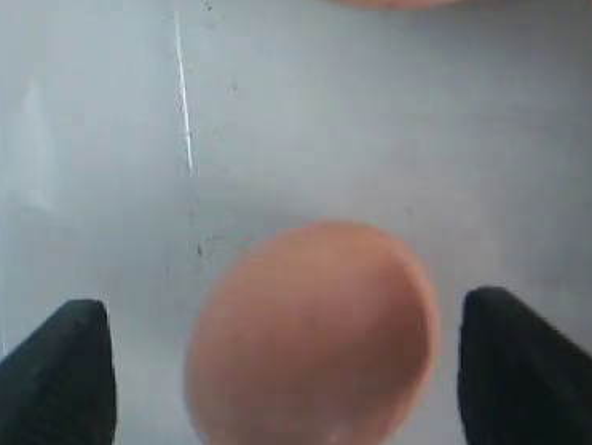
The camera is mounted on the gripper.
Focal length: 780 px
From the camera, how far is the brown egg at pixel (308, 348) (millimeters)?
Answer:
139 millimeters.
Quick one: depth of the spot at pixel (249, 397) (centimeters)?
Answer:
14.4 centimeters.
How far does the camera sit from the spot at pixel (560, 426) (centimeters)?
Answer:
8.7 centimeters.
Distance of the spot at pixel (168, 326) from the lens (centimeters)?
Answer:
20.7 centimeters.
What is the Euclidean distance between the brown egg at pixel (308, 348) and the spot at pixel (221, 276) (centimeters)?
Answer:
6.1 centimeters.
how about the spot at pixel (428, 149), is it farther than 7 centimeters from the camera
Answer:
Yes.
